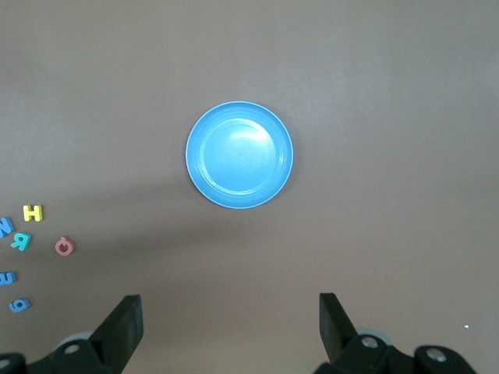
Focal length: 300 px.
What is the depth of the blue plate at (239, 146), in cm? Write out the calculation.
True span ≈ 19.6 cm
Edges: (239, 101), (239, 208)
Span in the image = 208 - 101 = 107 px
Distance from the camera = focal length * true span / span in the image = 300 * 19.6 / 107 = 55.0 cm
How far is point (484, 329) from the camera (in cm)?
64.6
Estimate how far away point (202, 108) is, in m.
0.563
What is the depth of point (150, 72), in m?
0.551
